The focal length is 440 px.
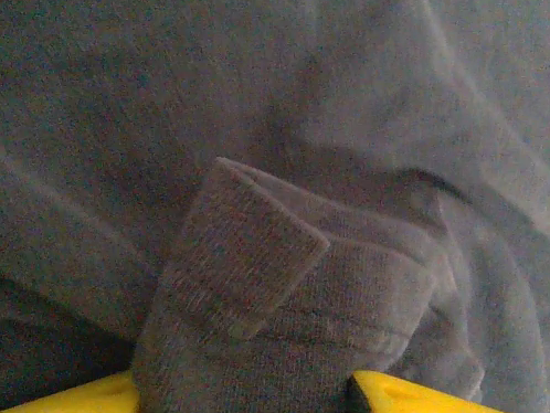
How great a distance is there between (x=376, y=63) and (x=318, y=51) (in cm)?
2.1

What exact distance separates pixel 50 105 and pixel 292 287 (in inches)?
2.34

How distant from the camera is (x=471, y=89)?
151 millimetres

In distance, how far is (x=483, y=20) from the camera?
0.496ft

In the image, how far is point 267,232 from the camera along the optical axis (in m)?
0.076

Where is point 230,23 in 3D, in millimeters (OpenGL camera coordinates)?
(-11, 42, -103)

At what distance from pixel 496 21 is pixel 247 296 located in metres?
0.137

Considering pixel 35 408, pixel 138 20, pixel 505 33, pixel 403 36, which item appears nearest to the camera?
pixel 35 408

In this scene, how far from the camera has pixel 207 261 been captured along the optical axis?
76 millimetres

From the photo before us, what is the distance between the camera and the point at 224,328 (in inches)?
2.94

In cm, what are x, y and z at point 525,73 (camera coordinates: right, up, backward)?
(9.1, 4.8, -16.4)

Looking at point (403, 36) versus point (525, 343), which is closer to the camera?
point (403, 36)

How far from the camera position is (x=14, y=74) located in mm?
82

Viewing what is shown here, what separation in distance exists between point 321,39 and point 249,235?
0.219 ft

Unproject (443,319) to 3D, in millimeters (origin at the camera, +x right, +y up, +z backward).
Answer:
(50, -34, -129)

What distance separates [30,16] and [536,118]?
0.557 feet

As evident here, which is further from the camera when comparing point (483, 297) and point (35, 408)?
point (483, 297)

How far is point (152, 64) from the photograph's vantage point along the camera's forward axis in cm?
9.4

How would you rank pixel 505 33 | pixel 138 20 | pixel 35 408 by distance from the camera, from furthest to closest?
pixel 505 33 > pixel 138 20 > pixel 35 408

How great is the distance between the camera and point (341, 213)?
10.2 centimetres

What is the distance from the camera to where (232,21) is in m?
0.103

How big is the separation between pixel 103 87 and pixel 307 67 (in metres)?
0.052
